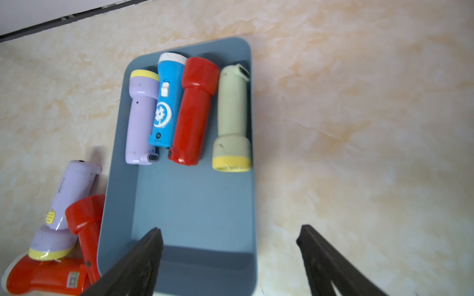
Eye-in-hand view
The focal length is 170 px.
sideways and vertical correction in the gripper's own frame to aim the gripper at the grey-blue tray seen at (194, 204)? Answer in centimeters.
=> Left: 5.0 cm, down: 7.4 cm
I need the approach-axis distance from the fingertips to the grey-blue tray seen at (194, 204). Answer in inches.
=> 3.8 in
